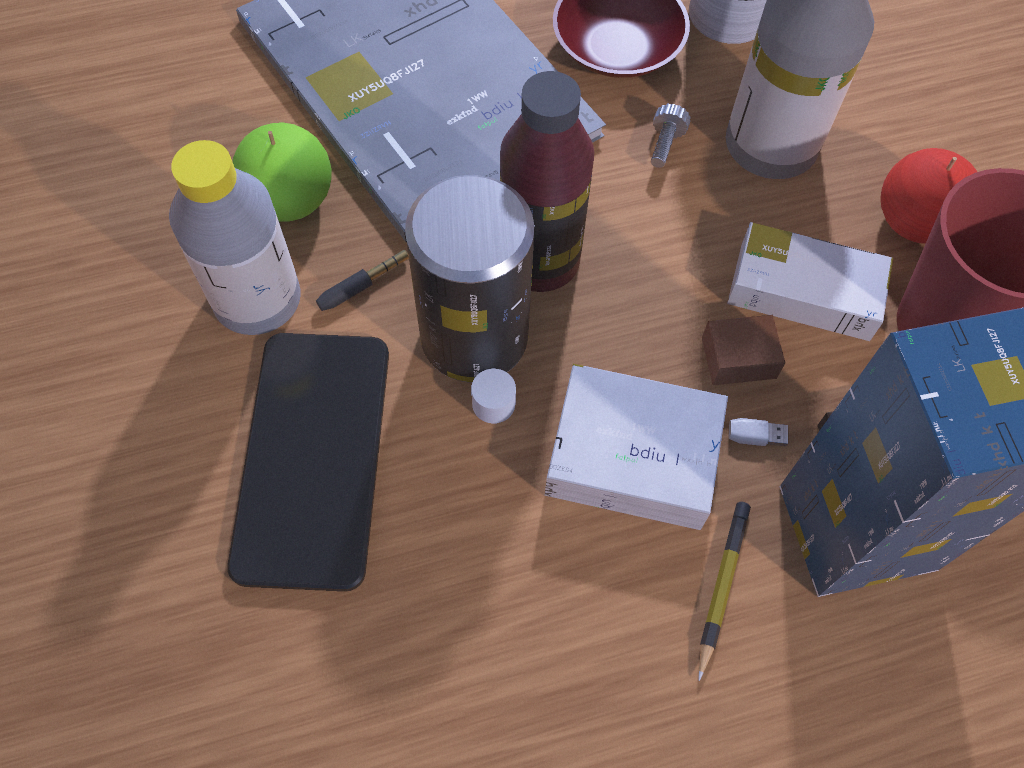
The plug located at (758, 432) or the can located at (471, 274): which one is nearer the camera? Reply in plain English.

Closer: the can

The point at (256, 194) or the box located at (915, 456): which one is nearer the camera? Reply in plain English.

Closer: the box located at (915, 456)

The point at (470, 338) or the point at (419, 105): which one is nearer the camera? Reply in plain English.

Closer: the point at (470, 338)

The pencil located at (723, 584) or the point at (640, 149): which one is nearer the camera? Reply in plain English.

Closer: the pencil located at (723, 584)

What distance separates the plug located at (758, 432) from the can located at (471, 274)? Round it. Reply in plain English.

Around 20 centimetres.

